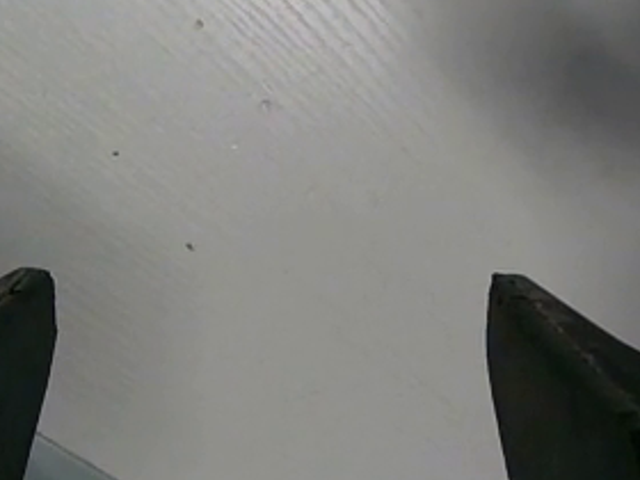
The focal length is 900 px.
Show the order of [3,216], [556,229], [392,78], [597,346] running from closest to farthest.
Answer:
[597,346] < [3,216] < [392,78] < [556,229]

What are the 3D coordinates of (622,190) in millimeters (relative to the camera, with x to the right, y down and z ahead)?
(120, -20, 358)

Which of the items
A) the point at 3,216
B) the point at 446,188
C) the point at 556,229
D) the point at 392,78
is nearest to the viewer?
the point at 3,216

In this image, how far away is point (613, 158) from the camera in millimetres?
352

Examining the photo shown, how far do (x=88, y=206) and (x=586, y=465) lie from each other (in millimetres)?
215

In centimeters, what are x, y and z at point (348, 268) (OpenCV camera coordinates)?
(1.0, 1.0, 32.4)

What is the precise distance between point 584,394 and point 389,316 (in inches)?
9.37

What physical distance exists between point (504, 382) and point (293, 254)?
7.15 inches

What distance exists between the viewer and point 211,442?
325 millimetres

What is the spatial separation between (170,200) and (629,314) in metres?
0.202

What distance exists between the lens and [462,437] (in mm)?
365

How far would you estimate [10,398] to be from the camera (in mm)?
129

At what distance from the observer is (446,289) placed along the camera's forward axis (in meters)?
0.342

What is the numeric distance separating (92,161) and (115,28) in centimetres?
4.2

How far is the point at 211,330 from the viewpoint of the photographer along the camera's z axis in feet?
1.024

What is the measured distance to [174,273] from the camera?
0.301 m

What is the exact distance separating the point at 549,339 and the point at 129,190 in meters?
0.198

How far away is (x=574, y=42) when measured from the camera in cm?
33.1

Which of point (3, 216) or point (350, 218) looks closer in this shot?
point (3, 216)

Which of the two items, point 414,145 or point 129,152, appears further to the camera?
point 414,145

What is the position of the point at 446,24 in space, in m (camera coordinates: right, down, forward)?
(0.044, -0.075, 0.310)

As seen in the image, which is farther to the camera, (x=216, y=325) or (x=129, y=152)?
(x=216, y=325)

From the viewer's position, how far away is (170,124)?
0.938ft
